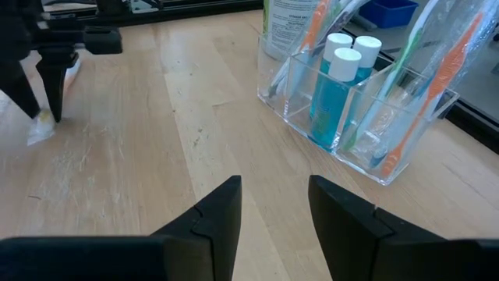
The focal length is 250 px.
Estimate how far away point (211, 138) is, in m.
0.274
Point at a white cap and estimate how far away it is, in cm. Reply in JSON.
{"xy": [368, 44], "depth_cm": 21.9}
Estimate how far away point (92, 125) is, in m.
0.288
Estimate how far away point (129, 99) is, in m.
0.324
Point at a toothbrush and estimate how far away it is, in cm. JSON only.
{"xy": [453, 62], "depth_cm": 17.9}
